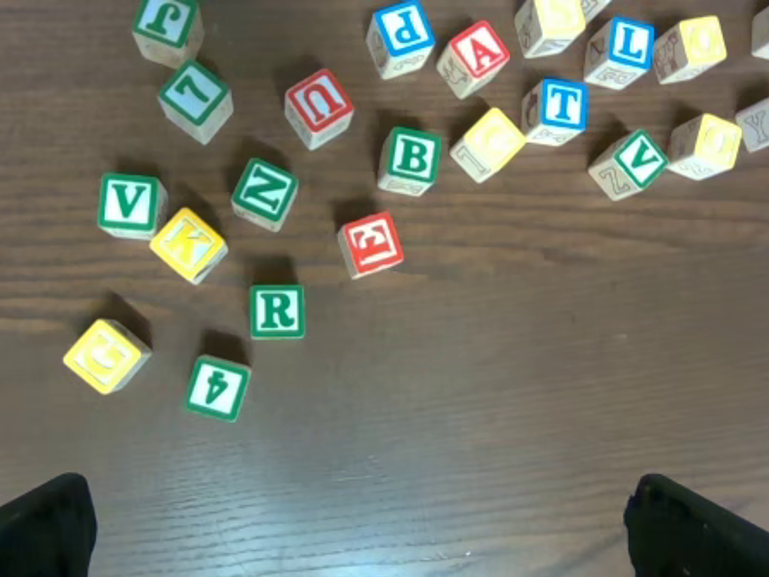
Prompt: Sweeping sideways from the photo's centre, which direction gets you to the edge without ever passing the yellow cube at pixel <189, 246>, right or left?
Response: right

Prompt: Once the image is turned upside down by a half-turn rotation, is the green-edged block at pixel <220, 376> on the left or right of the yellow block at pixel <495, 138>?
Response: right

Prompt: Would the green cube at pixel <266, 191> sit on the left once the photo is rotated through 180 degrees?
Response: no

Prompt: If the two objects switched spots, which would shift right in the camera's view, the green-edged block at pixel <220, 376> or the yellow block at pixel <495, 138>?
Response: the green-edged block

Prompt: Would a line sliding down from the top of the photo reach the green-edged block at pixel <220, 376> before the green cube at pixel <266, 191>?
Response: no

